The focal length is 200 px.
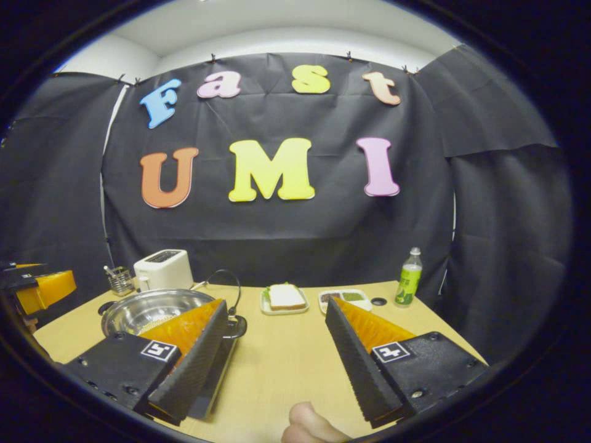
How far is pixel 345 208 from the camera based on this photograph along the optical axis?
82.0 centimetres

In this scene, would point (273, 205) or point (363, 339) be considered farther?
point (273, 205)

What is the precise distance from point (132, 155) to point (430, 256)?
1.50m

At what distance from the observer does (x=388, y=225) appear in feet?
2.71

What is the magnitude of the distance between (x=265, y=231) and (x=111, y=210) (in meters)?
0.78

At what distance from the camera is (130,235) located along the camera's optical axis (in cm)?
68.4

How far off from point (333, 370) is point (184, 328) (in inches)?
14.48

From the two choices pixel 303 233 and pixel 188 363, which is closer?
pixel 188 363

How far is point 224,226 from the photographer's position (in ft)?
2.60

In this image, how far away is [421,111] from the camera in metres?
0.77

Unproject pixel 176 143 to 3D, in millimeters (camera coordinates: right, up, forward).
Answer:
(-517, 405, 706)

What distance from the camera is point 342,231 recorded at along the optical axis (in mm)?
827

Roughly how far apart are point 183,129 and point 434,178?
1.22 m

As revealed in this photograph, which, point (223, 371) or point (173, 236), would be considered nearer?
point (223, 371)

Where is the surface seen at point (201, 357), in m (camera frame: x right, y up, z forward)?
(-0.046, -0.079, 0.069)

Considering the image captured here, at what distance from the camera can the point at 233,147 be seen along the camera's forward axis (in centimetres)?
78.3

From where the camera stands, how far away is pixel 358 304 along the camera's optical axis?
550 millimetres

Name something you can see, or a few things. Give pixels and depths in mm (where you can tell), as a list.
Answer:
- pot (142, 310)
- wooden table (282, 356): 342 mm
